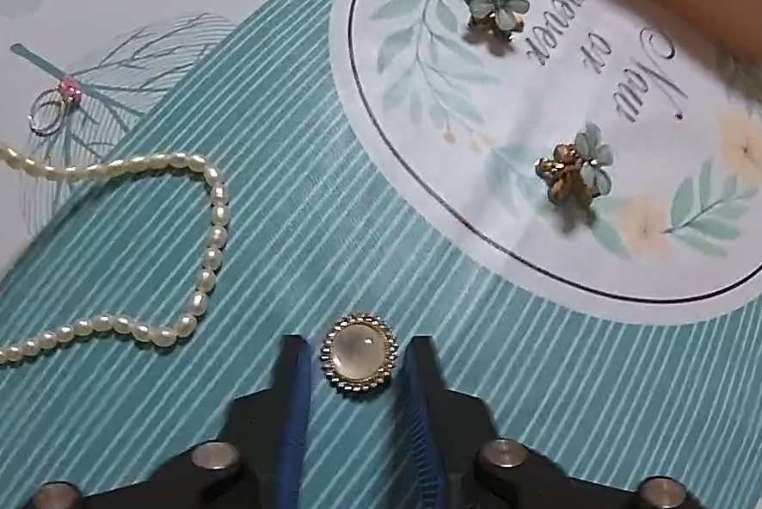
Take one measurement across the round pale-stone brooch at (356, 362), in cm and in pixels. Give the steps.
Actual span ≈ 2.0 cm
Edge pixels: (352, 393), (363, 313)
Span in pixels = √((363 − 352)² + (393 − 313)²) = 81 px
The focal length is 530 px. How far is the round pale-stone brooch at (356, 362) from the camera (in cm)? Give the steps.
Depth = focal length × actual span / span in pixels = 530 × 2.0 / 81 = 13.1 cm
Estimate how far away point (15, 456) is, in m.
0.116
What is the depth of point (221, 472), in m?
0.074
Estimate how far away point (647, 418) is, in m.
0.122
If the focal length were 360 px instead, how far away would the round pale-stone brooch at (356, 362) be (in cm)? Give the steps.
Depth = focal length × actual span / span in pixels = 360 × 2.0 / 81 = 8.9 cm
